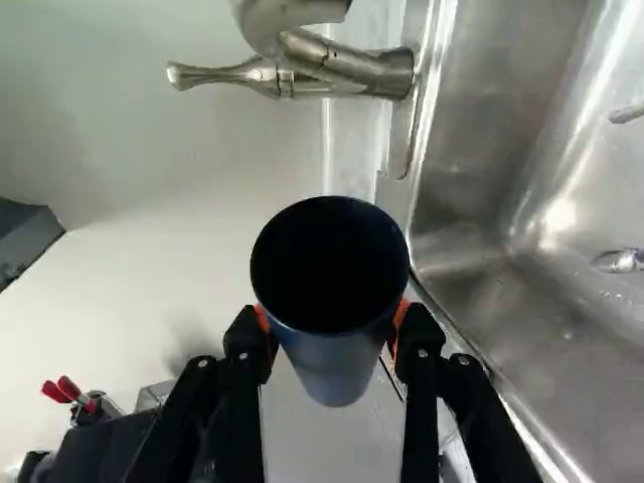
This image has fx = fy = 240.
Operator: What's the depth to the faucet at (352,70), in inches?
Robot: 9.5 in
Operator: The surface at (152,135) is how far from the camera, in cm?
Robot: 34.3 cm
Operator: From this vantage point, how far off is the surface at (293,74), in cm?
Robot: 25.0 cm
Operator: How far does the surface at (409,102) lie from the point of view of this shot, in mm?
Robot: 299 mm
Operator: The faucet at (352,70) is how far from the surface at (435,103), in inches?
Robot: 4.3 in
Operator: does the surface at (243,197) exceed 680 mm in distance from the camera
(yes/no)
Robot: No
